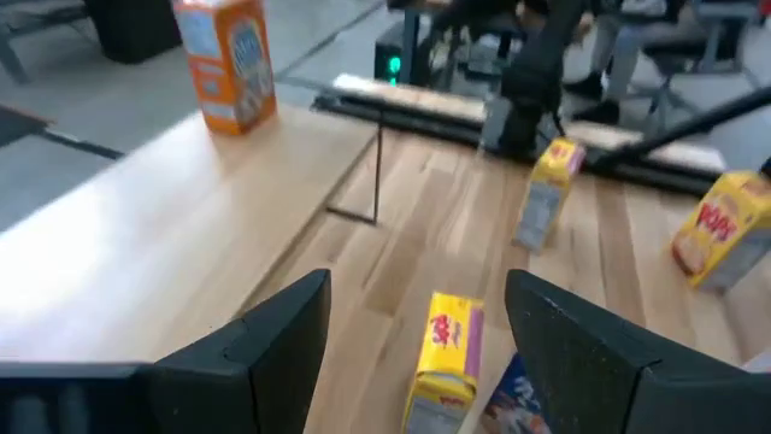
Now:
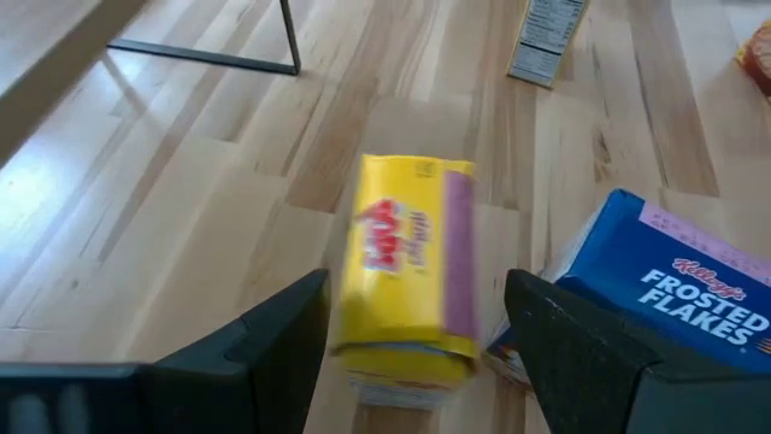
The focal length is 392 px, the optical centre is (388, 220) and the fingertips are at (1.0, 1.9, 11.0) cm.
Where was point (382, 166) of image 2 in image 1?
[441, 297]
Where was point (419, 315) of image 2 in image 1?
[454, 364]
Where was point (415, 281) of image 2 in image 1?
[454, 351]
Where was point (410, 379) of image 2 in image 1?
[445, 395]
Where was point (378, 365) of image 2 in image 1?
[432, 385]
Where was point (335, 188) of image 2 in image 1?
[393, 300]
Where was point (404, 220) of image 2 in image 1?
[451, 324]
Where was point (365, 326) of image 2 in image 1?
[429, 365]
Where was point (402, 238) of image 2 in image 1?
[450, 332]
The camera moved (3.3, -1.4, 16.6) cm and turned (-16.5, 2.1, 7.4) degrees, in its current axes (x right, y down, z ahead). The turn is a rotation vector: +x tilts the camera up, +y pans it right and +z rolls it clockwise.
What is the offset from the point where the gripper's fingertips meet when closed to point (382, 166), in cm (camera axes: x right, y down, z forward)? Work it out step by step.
Same point in image 1: (441, 297)
Lens distortion: small
With the camera's turn undone = (441, 297) rotated by (16.5, -2.1, -7.4) degrees = (428, 177)
Shift in x = 428 - 382 = 46 px
Pixels from centre = 428 - 388 = 40 px
Depth = (focal length · move right - pixels from centre · move ahead) / shift = (392 · 3.3 - 40 · 16.6) / 46 = (1293.6 - 664) / 46 = 629.6 / 46 = 13.7 cm
Right of the camera = (x - centre x) · depth / focal length = (382 - 388) · 13.7 / 392 = -0.2 cm
Down from the camera = (y - centre y) · depth / focal length = (166 - 220) · 13.7 / 392 = -1.9 cm
Offset = (right, down, depth) - fingertips = (-0.2, -1.9, 13.7) - (1.0, 1.9, 11.0) = (-1.2, -3.8, 2.7) cm
Would the fingertips close on that exact spot? no
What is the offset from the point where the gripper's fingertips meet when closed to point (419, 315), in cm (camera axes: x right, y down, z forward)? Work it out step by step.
Same point in image 1: (454, 364)
Lens distortion: small
With the camera's turn undone = (454, 364) rotated by (16.5, -2.1, -7.4) degrees = (446, 237)
Shift in y = 237 - 315 = -78 px
Pixels from centre = 237 - 220 = 17 px
Depth = (focal length · move down - pixels from centre · move ahead) / shift = (392 · (-1.4) - 17 · 16.6) / (-78) = (-548.8 - 282.2) / (-78) = -831 / (-78) = 10.7 cm
Right of the camera = (x - centre x) · depth / focal length = (419 - 388) · 10.7 / 392 = 0.8 cm
Down from the camera = (y - centre y) · depth / focal length = (315 - 220) · 10.7 / 392 = 2.6 cm
Offset = (right, down, depth) - fingertips = (0.8, 2.6, 10.7) - (1.0, 1.9, 11.0) = (-0.2, 0.7, -0.3) cm
Would the fingertips close on that exact spot? yes
